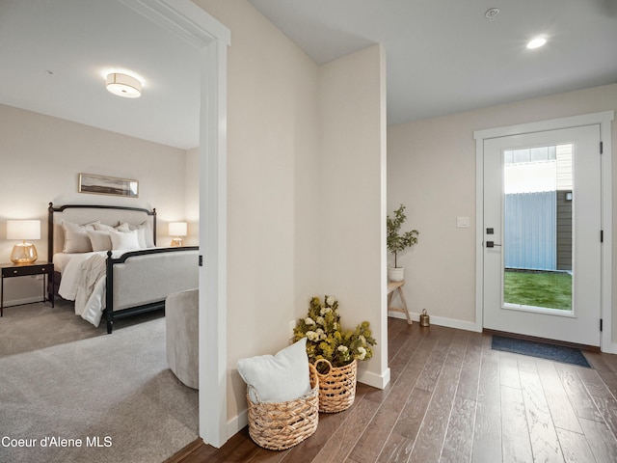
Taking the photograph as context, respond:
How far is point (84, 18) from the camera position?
2100 millimetres

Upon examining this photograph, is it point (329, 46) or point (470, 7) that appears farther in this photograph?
point (329, 46)

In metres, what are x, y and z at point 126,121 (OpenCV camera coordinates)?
(-2.70, -1.64, 4.33)

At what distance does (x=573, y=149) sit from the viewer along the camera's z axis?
2.75 m

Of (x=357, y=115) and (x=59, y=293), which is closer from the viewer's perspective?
(x=357, y=115)

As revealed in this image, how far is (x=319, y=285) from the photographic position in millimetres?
2336

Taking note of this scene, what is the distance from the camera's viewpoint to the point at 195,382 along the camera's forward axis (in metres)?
2.00

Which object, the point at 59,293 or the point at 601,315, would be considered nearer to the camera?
the point at 601,315

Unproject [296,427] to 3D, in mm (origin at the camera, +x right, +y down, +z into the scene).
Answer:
(-61, 999, 1486)

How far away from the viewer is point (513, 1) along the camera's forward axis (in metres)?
1.67

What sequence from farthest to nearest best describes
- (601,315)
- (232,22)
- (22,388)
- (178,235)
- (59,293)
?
(178,235)
(59,293)
(601,315)
(22,388)
(232,22)

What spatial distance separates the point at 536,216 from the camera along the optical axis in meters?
2.89

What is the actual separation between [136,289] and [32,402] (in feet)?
4.69

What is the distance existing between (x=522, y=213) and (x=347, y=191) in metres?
2.02

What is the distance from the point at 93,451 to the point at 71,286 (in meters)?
2.71

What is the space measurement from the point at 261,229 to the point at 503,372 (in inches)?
84.7

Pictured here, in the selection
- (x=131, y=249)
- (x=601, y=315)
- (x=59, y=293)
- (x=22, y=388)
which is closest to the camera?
(x=22, y=388)

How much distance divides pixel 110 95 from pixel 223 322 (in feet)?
11.3

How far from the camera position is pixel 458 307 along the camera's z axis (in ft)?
10.7

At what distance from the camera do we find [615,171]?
102 inches

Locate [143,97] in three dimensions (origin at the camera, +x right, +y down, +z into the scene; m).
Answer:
(-1.98, -1.60, 3.50)

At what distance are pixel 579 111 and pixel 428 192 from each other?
1483mm

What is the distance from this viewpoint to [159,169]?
5.52m
